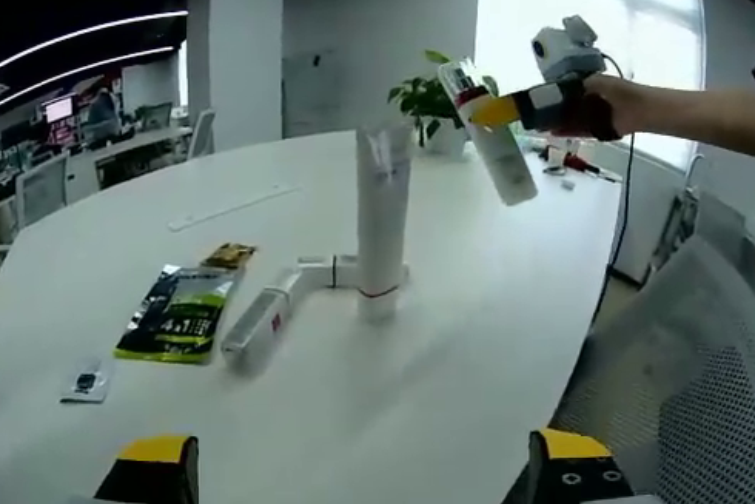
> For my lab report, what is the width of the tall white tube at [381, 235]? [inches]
About 1.6 in
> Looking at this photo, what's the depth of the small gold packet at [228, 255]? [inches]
About 16.2 in
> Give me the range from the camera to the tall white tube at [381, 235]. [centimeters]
About 26.5 cm
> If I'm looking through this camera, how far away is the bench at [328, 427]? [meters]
About 0.220 m
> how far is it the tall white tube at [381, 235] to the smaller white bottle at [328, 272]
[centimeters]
About 10.4 cm
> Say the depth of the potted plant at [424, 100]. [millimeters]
About 919 mm
